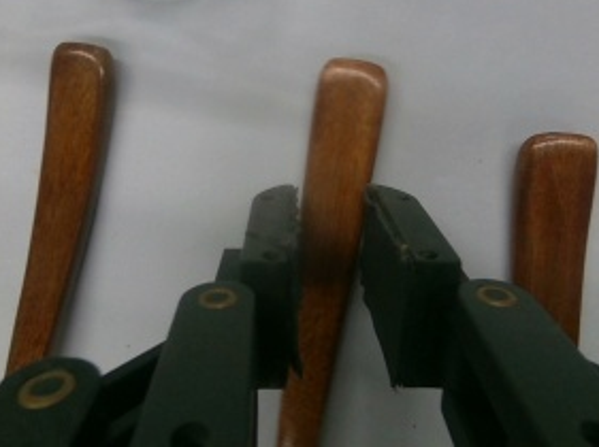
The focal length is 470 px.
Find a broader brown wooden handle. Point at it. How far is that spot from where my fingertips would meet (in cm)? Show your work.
Where the fingertips would meet: at (326, 219), depth ≈ 11.2 cm
Broader brown wooden handle: at (82, 60), depth ≈ 11.2 cm
Forward = object depth - fingertip depth = 11.2 - 11.2 = 0.0 cm
Right of the fingertips ≈ -5.9 cm
Down from the fingertips ≈ -3.9 cm
Straight-line distance = √(forward² + right² + down²) = √(0.0² + (-5.9)² + (-3.9)²) = 7.1 cm
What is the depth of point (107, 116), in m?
0.116
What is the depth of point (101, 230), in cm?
11.9
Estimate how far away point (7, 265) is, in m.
0.122
